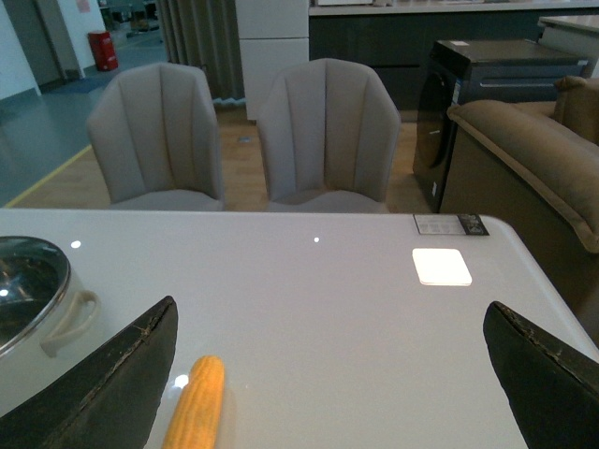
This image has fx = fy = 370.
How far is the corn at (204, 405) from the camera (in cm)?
38.7
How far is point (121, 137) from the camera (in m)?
1.263
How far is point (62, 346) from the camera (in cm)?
36.5
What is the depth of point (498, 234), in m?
0.735
